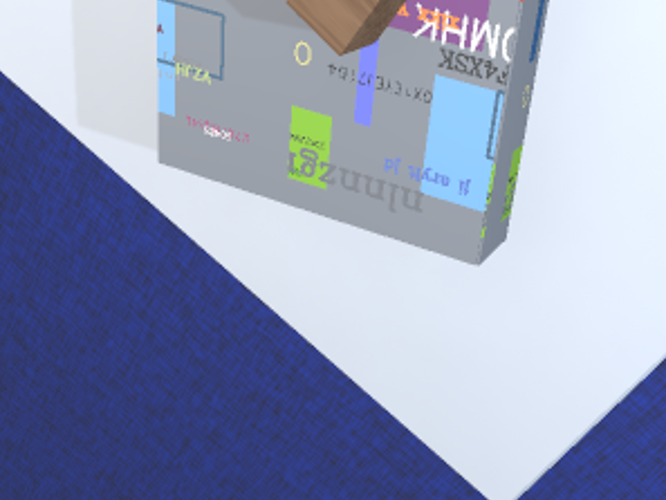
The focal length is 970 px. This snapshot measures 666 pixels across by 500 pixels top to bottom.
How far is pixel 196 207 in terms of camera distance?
510 millimetres

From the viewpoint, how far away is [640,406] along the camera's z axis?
1233mm

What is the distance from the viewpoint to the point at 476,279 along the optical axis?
441 mm

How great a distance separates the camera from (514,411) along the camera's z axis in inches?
17.96

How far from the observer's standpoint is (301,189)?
0.432 meters

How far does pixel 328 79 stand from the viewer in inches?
15.96
